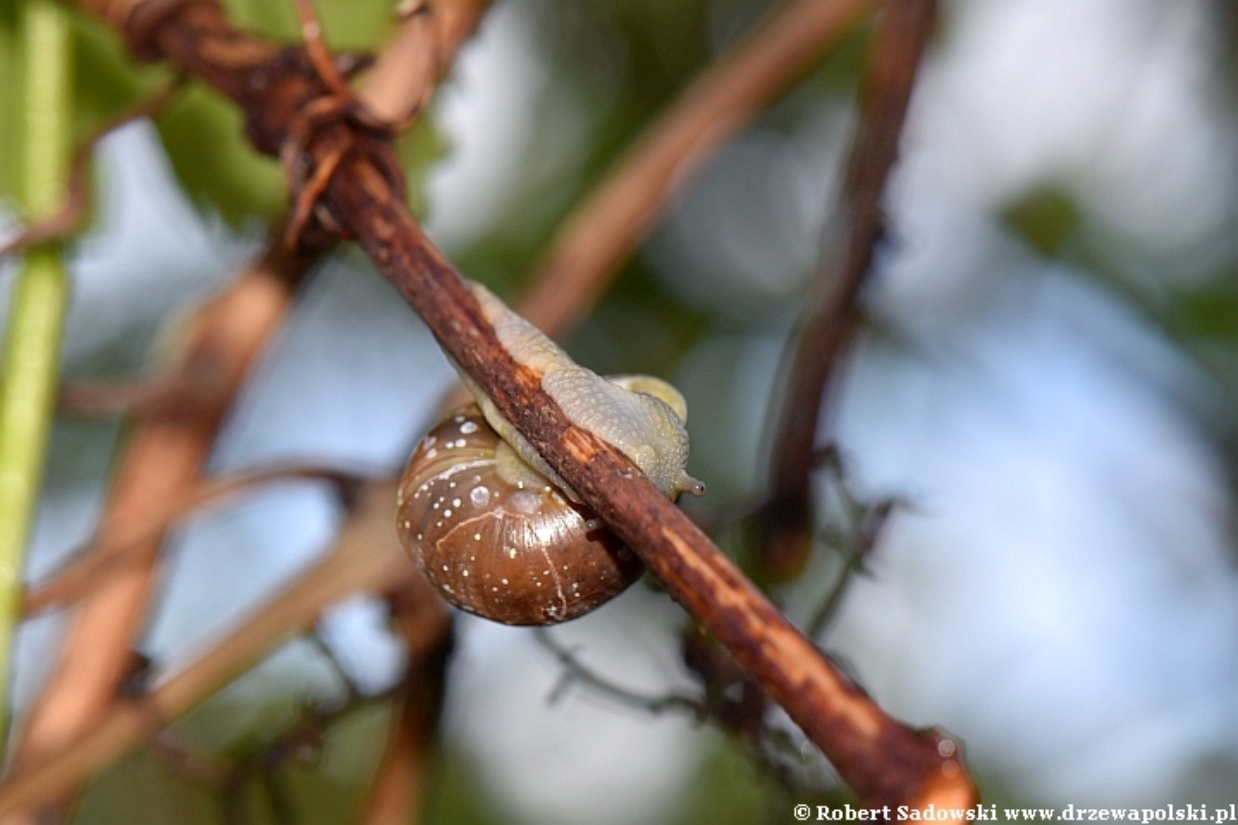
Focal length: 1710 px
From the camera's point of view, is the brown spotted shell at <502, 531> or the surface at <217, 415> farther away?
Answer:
the surface at <217, 415>
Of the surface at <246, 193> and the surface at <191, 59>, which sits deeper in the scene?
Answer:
the surface at <246, 193>
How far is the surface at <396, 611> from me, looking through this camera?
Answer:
~16.4 cm
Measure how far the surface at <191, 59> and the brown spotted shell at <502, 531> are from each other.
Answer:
~5.0 cm
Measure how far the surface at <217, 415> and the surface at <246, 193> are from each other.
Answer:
~3.9 cm
